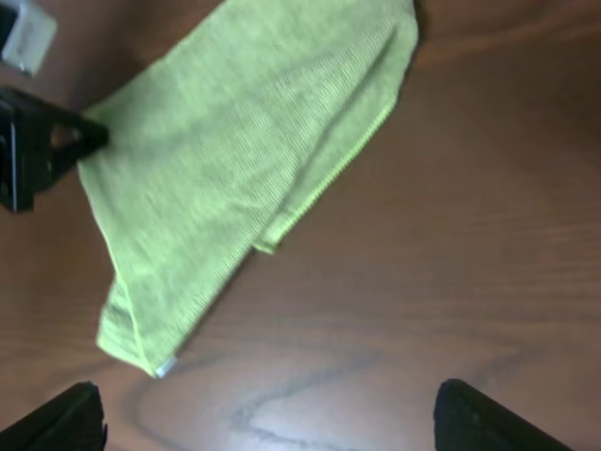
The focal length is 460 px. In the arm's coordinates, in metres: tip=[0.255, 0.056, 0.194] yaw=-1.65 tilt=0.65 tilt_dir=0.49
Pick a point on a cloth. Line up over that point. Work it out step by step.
Cloth: at (241, 123)
Where the gripper would land: (387, 338)
Offset right in the picture ≈ -0.099 m
Offset up in the picture ≈ 0.151 m
Picture right, in the arm's axes = (cos(yaw), sin(yaw)) = (cos(-1.65), sin(-1.65)) = (-0.079, -0.997)
Picture up, in the arm's axes = (-sin(yaw), cos(yaw)) = (0.997, -0.079)
Move = offset right * picture right + offset up * picture up = -0.099 * (-0.079, -0.997) + 0.151 * (0.997, -0.079) = (0.158, 0.087) m
Target = tip + move = (0.255, 0.056) + (0.158, 0.087) = (0.413, 0.143) m
Length of the move = sqrt(0.158^2 + 0.087^2) = 0.180 m
Lined up to begin with (within 0.02 m)? 0.180 >= 0.02, so no
